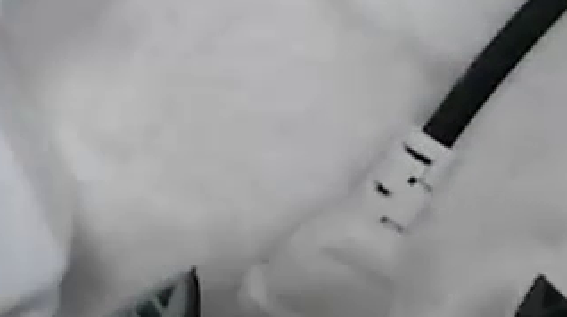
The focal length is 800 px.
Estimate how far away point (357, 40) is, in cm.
12.0
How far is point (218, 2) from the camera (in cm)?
11.8
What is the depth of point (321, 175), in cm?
12.9
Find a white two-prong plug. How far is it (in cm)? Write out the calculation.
Position in the image: (321, 292)
Opposite edges: (282, 244), (394, 286)
Size in pixels = √((394 - 282)² + (286 - 244)²) = 120 px
Real size ≈ 1.9 cm
Depth = focal length × real size / size in pixels = 800 × 1.9 / 120 = 12.7 cm
